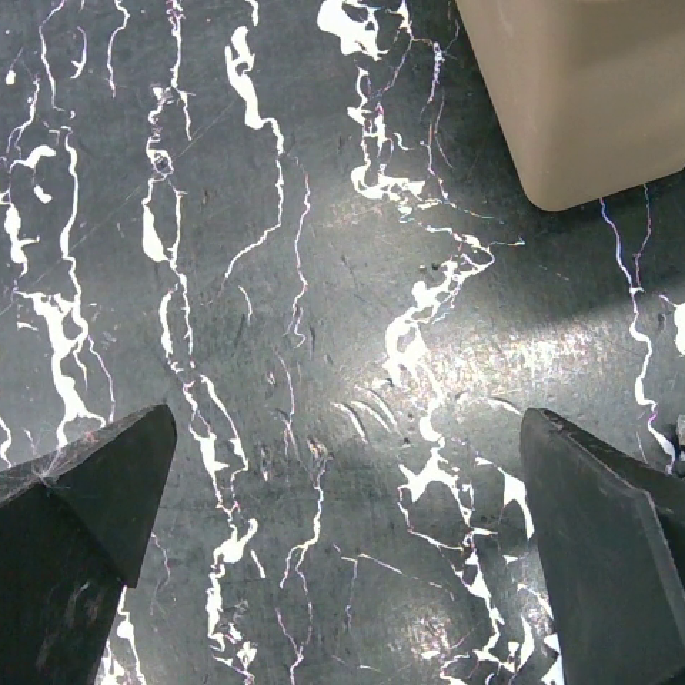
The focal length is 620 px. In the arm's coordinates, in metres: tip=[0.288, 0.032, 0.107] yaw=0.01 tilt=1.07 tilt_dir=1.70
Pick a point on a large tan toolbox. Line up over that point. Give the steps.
Large tan toolbox: at (635, 84)
Where the gripper would land: (406, 438)
Error right in the picture ≈ 0.075 m
Error up in the picture ≈ 0.080 m
Picture right, in the arm's axes = (cos(yaw), sin(yaw)) = (cos(0.01), sin(0.01)) = (1.000, 0.010)
Picture up, in the arm's axes = (-sin(yaw), cos(yaw)) = (-0.010, 1.000)
Move = error right · picture right + error up · picture up = 0.075 · (1.000, 0.010) + 0.080 · (-0.010, 1.000) = (0.074, 0.081) m
New position = tip + move = (0.288, 0.032) + (0.074, 0.081) = (0.362, 0.113) m
Distance to move = √(0.074² + 0.081²) = 0.110 m
Lined up already (within 0.02 m)? 0.110 ≥ 0.02, so no
